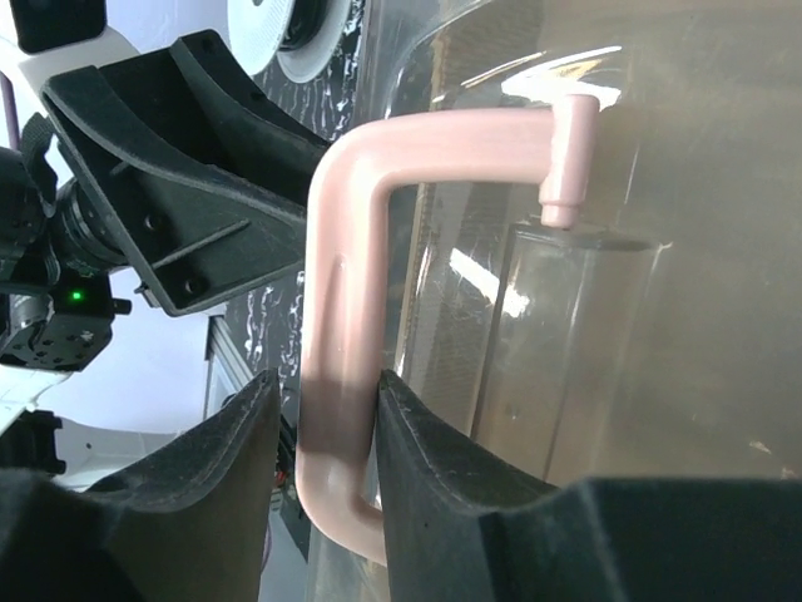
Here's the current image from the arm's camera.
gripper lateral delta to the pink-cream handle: Right: 3.3 centimeters.
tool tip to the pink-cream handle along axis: 2.0 centimeters.
